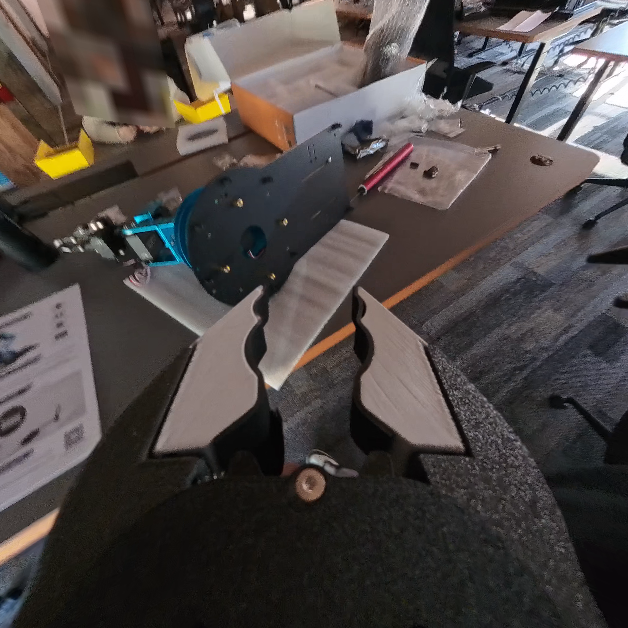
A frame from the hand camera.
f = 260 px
The range from the camera to the surface at (597, 50) is 147.2 centimetres.
From the lens, the surface at (168, 348) is about 34.2 centimetres away.
Of the surface at (59, 474) and the surface at (133, 259), the one with the larger depth is the surface at (133, 259).
The distance from the camera to the surface at (253, 242) is 33.1 centimetres.
